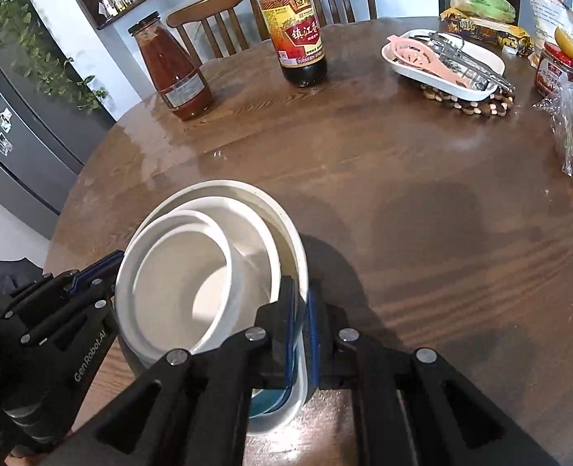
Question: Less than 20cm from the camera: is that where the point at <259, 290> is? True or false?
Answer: true

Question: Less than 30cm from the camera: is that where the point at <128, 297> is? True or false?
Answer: true

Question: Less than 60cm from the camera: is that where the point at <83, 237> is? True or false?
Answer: true

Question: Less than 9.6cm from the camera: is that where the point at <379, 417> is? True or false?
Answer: true

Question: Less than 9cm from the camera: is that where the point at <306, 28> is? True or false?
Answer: false

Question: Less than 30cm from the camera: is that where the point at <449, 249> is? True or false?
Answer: true

